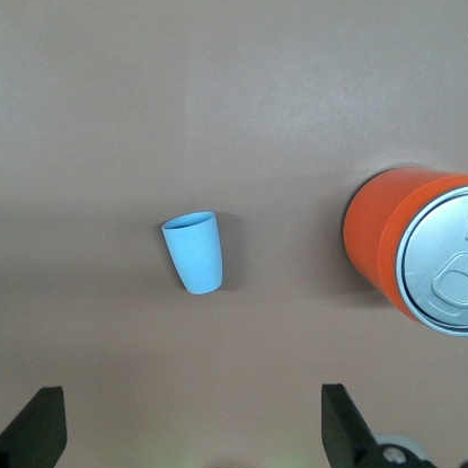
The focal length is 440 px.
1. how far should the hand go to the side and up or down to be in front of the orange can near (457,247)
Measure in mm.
right: 256, up: 11
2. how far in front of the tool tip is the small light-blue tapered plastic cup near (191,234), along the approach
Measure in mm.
438
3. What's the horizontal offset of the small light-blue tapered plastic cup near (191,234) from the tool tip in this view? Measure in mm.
left: 28
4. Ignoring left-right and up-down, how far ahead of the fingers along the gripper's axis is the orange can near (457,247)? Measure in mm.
286
